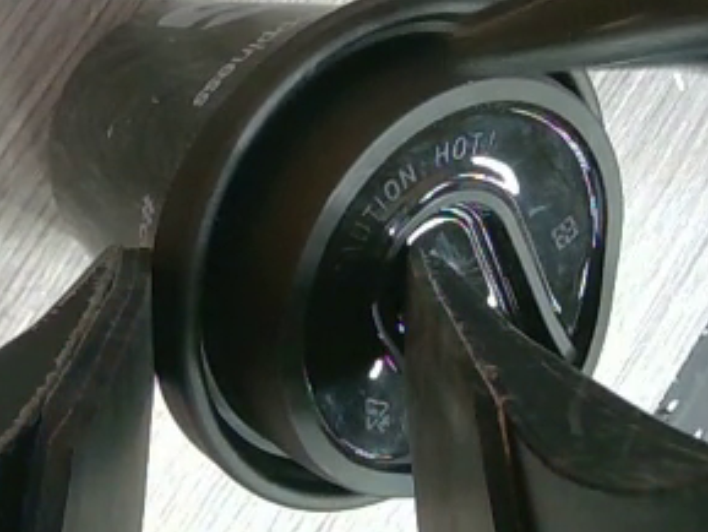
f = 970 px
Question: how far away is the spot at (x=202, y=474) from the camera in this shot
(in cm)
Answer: 27.5 centimeters

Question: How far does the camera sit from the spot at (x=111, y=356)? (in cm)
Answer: 10.5 centimeters

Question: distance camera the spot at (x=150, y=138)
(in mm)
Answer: 164 millimeters

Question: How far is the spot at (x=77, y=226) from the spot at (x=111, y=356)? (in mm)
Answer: 114 millimeters

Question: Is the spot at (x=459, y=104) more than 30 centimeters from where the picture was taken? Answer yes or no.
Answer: no

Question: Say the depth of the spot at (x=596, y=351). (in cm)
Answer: 17.5 centimeters

